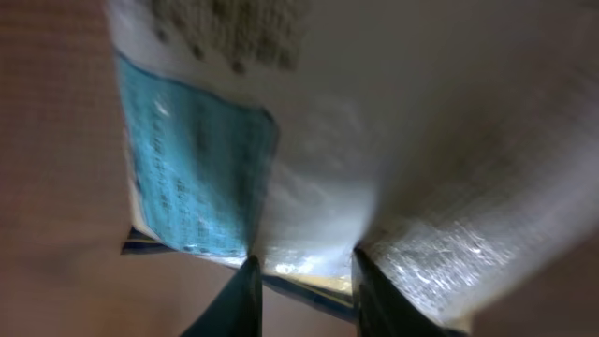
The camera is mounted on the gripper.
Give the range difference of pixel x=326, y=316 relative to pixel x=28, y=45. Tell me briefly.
Close to 10.1cm.
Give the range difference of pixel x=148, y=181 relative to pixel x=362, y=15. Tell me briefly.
Close to 3.7cm.
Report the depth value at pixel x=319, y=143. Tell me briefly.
10.5cm or so.
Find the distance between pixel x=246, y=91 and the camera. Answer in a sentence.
That's 9.3cm.
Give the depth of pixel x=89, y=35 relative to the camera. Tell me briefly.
Close to 8.5cm.
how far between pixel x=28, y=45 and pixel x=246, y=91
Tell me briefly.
Close to 6.3cm.
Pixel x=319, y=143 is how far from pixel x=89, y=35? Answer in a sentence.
I'd say 7.5cm.
